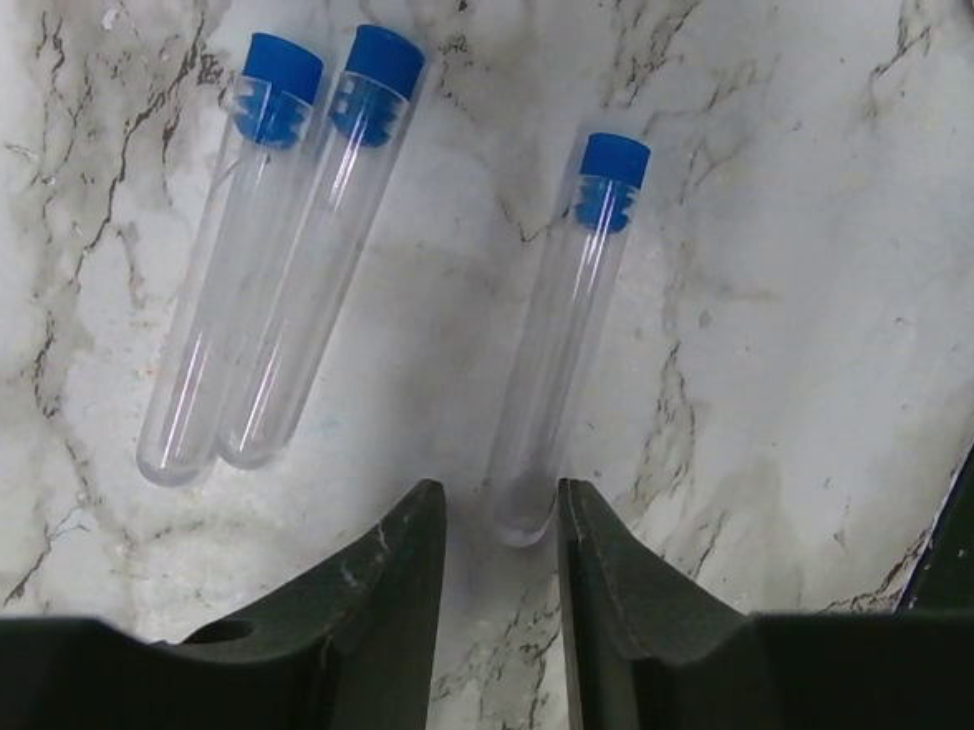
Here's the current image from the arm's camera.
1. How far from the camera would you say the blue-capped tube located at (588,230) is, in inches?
about 5.9 inches
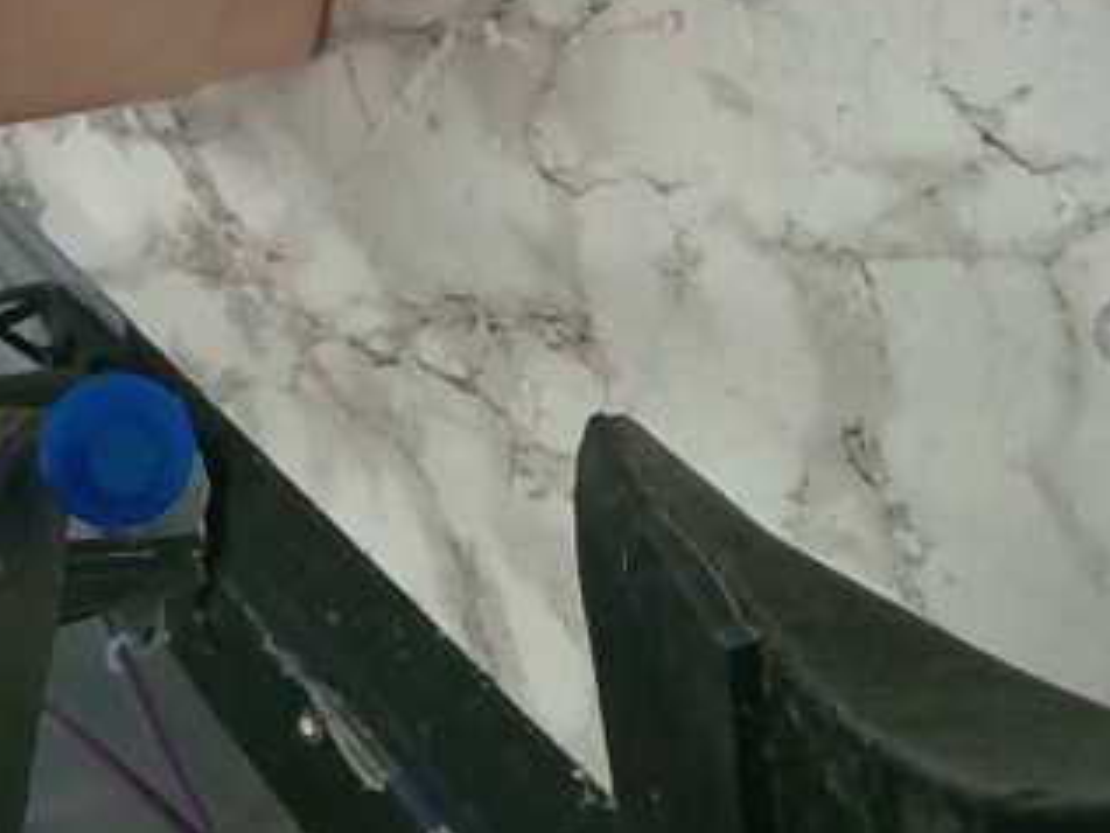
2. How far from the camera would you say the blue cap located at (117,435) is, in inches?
about 5.0 inches
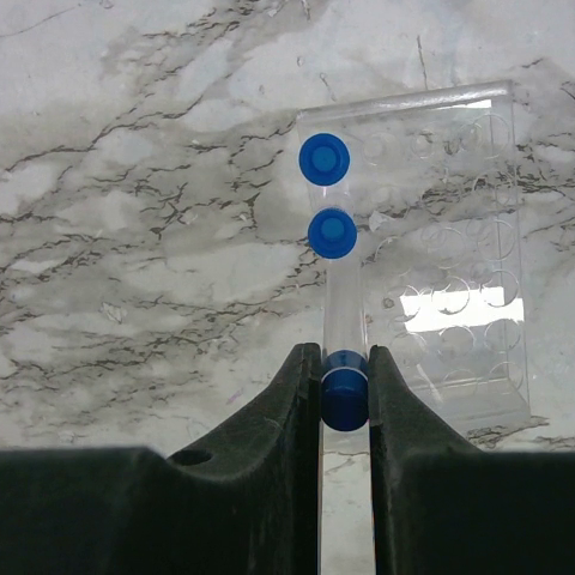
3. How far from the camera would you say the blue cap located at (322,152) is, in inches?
about 5.1 inches
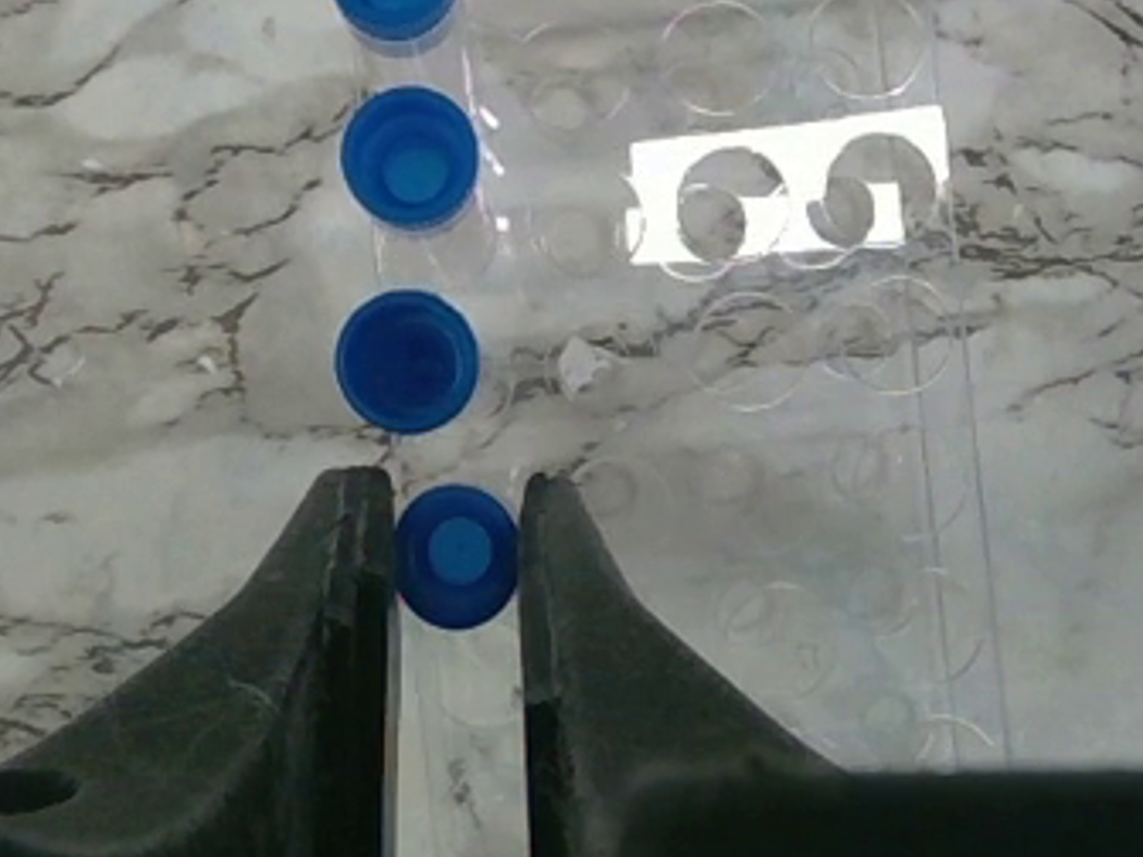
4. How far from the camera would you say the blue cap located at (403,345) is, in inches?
about 5.3 inches
